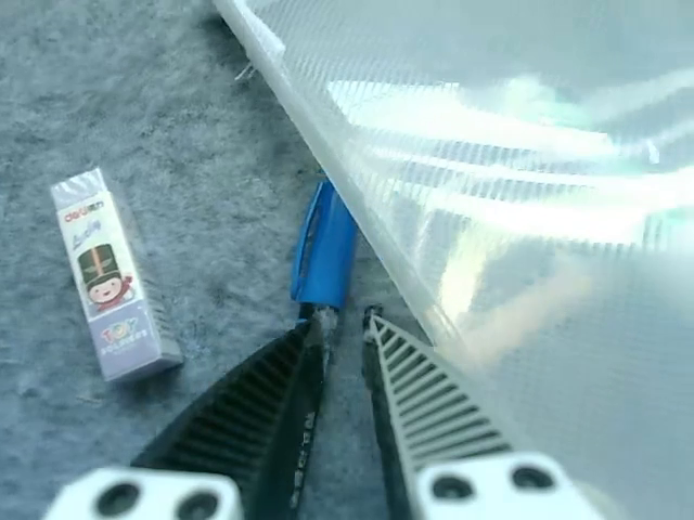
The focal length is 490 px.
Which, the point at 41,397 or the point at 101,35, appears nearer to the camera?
the point at 41,397

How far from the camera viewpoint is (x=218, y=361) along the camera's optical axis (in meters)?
0.137

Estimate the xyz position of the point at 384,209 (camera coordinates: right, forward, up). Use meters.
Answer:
(0.012, 0.146, 0.015)

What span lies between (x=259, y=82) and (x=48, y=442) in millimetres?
123

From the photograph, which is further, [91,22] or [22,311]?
[91,22]

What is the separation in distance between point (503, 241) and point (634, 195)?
43 millimetres

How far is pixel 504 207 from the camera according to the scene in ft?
0.462

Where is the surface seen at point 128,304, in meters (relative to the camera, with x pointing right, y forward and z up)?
(-0.057, 0.129, -0.012)

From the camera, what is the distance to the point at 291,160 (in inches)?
6.04

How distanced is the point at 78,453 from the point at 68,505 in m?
0.072

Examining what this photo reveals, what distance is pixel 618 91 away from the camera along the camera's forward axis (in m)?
0.155

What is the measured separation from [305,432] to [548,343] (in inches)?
2.72

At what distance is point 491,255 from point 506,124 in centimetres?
4.5

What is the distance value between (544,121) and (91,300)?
14.1 centimetres

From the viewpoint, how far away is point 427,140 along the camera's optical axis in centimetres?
15.2

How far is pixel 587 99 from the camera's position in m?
0.154

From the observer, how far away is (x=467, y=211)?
0.141 metres

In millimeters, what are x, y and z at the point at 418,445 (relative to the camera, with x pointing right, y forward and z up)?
(13, 85, -32)

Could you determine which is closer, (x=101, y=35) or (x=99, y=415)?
(x=99, y=415)

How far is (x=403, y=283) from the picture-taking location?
139 mm

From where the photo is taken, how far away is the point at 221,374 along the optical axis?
136 millimetres
